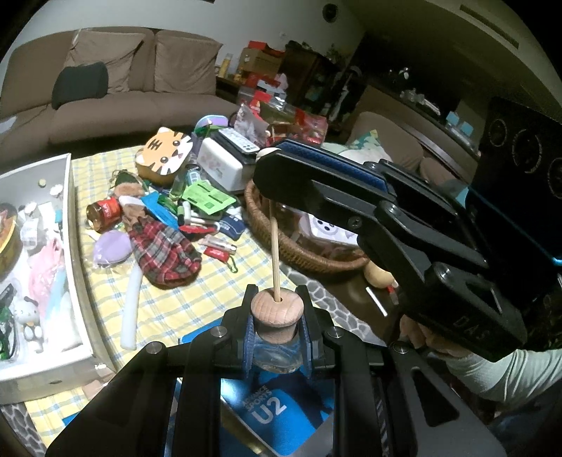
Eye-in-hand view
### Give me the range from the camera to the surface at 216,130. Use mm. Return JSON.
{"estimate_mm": 583}

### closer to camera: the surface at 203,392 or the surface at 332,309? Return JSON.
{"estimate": "surface at 203,392"}

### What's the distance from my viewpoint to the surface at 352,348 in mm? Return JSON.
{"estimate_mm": 69}

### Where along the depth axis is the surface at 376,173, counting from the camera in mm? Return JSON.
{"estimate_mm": 85}

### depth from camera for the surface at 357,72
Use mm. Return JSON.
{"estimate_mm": 2294}

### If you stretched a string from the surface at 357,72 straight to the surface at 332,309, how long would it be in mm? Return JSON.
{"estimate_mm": 3260}

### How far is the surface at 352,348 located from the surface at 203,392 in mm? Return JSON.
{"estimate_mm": 54}

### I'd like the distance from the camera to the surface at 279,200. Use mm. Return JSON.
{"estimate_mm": 81}

